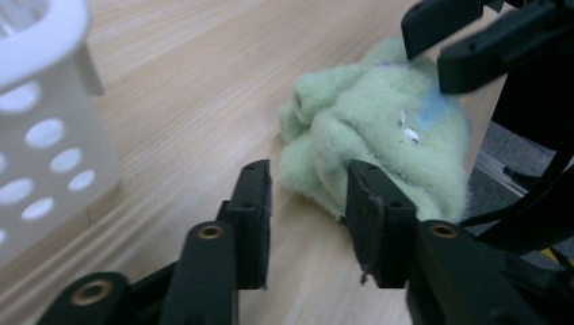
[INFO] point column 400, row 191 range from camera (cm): 7.7
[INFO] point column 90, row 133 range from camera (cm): 9.0
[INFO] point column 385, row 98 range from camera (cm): 12.6
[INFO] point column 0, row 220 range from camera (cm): 8.5
